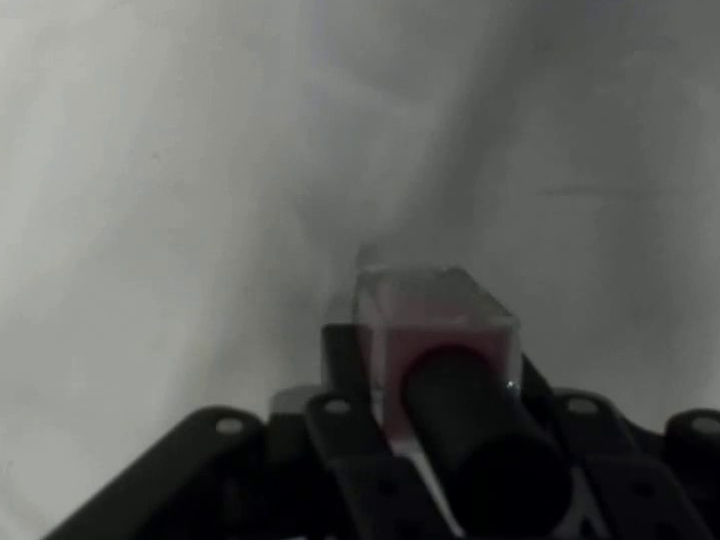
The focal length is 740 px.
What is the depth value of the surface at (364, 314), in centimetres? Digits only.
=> 16.6
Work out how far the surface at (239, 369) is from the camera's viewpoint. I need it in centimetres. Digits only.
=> 19.7
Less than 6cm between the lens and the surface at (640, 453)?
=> No
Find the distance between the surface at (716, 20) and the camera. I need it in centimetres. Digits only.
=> 18.8
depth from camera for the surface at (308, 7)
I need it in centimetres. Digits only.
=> 18.1
